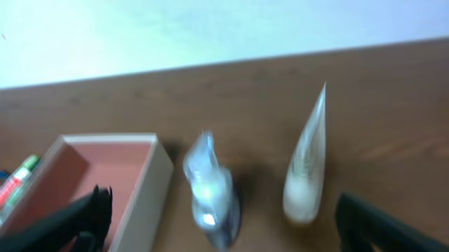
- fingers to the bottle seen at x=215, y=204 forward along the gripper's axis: 12.5 cm.
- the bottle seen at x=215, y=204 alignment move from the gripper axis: Left: 0.8 cm and down: 11.7 cm.
